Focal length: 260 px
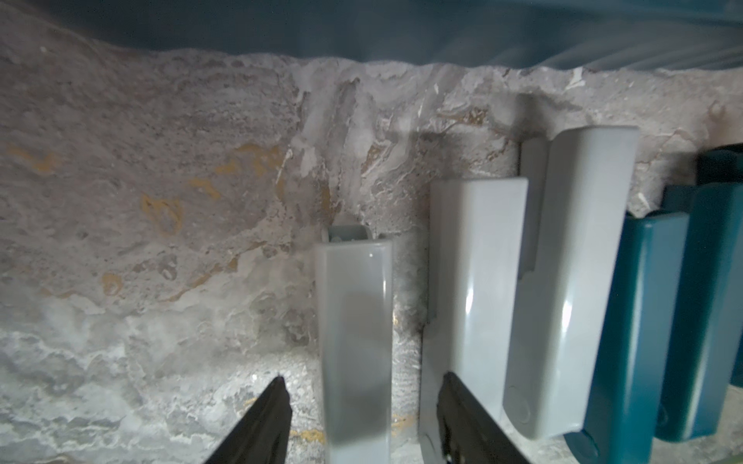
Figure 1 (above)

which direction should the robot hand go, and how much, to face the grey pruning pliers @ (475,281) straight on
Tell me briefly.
It needs 4 centimetres right and 3 centimetres up.
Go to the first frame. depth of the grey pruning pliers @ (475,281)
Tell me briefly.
Somewhere near 10 centimetres.
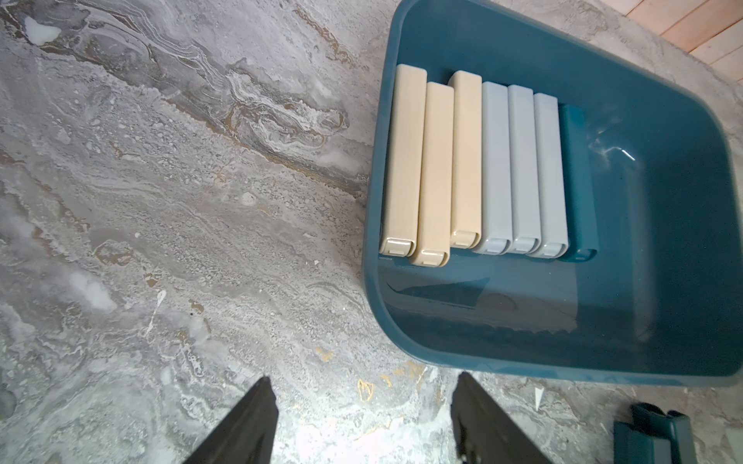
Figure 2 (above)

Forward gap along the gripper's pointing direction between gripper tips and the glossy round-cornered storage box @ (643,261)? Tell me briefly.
Close to 17 centimetres.
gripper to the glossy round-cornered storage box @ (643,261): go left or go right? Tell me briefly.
Pretty sure it's right.
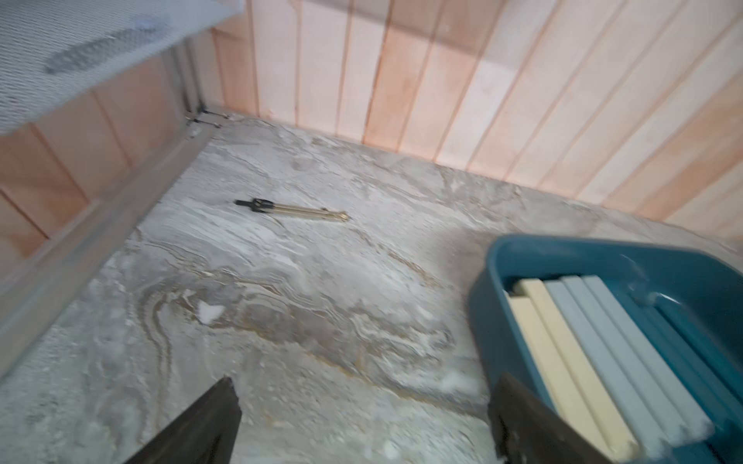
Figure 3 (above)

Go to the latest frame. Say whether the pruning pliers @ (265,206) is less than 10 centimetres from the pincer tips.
No.
